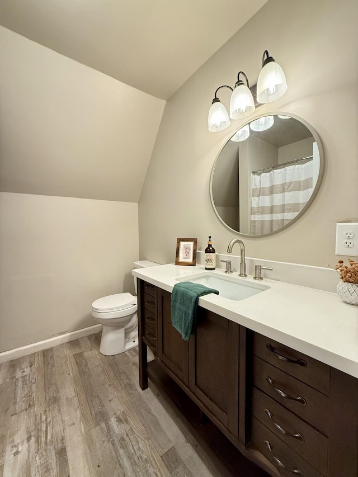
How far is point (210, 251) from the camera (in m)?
1.382
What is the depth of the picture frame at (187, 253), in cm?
161.6
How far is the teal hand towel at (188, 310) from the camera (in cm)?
90.9
